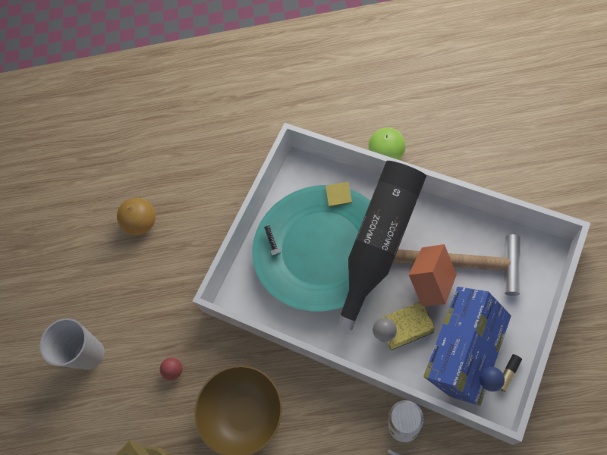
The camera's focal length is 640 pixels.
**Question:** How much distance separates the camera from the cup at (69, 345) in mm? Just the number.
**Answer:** 1196

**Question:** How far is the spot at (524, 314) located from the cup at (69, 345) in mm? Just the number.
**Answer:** 841

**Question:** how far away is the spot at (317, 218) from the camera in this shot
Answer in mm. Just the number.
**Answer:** 1243

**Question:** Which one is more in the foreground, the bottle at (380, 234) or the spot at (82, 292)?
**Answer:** bottle at (380, 234)

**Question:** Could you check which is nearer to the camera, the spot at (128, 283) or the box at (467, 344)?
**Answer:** box at (467, 344)

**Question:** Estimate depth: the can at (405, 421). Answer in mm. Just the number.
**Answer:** 974

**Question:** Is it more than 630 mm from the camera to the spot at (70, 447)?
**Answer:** Yes.

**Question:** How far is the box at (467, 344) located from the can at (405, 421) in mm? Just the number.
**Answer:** 162

